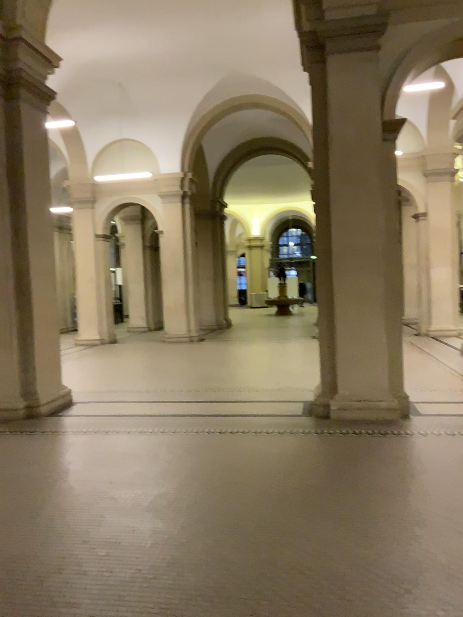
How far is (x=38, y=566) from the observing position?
2.80 metres

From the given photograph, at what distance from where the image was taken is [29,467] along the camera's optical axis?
4355 mm

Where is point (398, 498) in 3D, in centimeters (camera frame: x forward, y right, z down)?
(351, 114, 135)

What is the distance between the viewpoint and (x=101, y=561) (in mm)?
2822

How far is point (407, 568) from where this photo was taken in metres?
2.65

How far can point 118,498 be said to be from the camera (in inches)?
144

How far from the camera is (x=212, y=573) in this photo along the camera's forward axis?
2.67 metres

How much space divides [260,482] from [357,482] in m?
0.72

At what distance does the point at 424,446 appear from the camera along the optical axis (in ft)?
15.1

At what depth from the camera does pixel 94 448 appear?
15.7 ft

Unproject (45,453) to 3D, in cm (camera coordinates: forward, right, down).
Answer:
(470, -169, 138)

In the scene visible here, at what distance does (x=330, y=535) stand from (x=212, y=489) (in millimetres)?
1032

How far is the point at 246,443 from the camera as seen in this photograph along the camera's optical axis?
4820 mm

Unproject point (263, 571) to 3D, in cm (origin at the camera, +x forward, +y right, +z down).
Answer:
(267, 17, 140)
